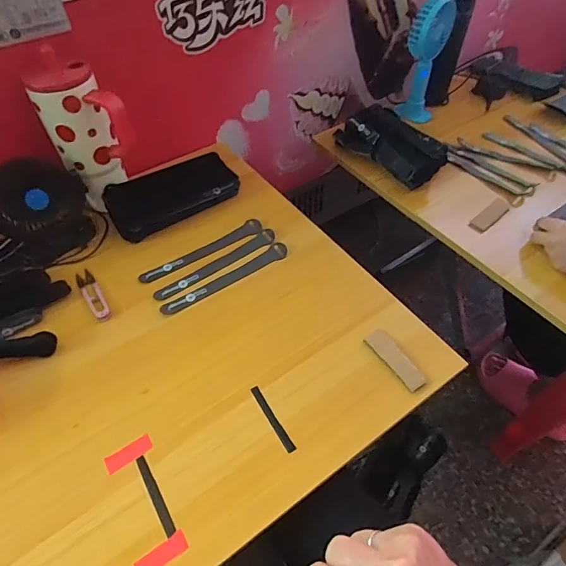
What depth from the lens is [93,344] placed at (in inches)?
20.46

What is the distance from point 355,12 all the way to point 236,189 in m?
0.41

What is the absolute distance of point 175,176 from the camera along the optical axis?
67.4 centimetres

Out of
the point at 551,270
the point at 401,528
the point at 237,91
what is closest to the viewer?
the point at 401,528

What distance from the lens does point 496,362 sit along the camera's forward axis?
1.05m

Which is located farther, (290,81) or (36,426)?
(290,81)

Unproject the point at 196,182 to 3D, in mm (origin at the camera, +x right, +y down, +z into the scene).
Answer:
(-142, -165, 675)

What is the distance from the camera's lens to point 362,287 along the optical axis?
56.4 cm

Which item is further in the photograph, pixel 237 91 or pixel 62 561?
pixel 237 91

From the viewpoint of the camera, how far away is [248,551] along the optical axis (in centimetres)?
45.8

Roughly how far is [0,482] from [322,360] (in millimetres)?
362

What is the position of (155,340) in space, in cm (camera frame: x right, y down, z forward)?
(-16.2, 7.3, 52.3)

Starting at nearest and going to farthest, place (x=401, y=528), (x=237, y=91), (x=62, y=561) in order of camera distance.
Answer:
(x=401, y=528) → (x=62, y=561) → (x=237, y=91)

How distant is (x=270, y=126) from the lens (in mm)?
844

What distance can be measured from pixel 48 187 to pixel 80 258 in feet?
0.35

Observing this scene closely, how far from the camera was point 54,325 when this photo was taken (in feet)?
1.76

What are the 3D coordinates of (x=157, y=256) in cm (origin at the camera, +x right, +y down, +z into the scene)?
(-18.8, -4.0, 61.5)

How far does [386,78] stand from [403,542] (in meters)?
0.93

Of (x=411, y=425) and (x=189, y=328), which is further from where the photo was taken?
(x=411, y=425)

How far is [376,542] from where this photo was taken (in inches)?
10.83

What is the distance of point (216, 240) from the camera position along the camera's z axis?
62.9 centimetres

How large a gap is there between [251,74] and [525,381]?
0.94 metres

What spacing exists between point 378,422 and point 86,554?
314 millimetres
